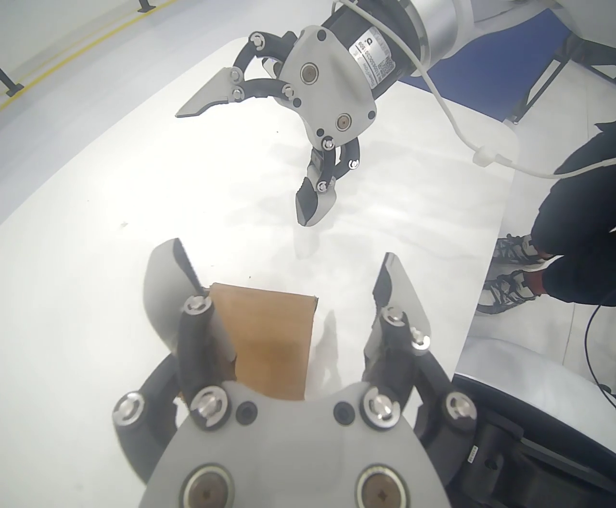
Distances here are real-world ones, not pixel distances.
Distance from point column 451, row 68 to point column 157, row 140?
About 0.566 meters apart.
Distance from point column 55, row 210 to point column 87, row 198?
About 0.049 meters apart.
Distance from point column 136, row 221 to point column 112, row 247?
About 0.045 meters apart.
